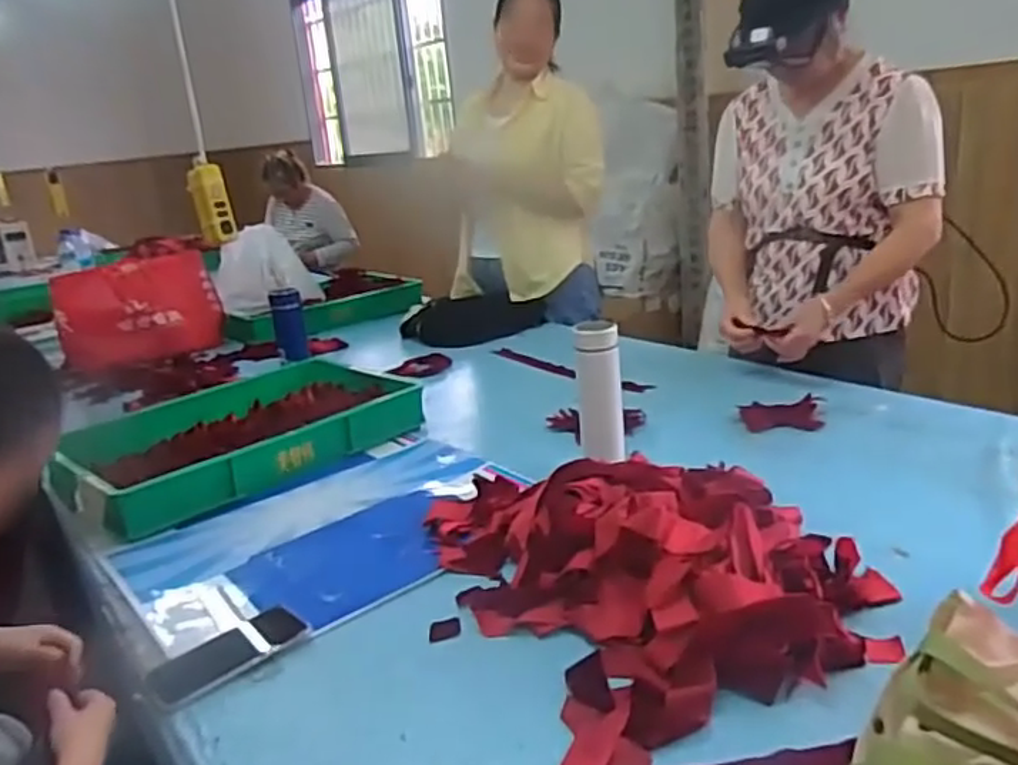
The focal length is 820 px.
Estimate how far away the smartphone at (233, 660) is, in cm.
87.0
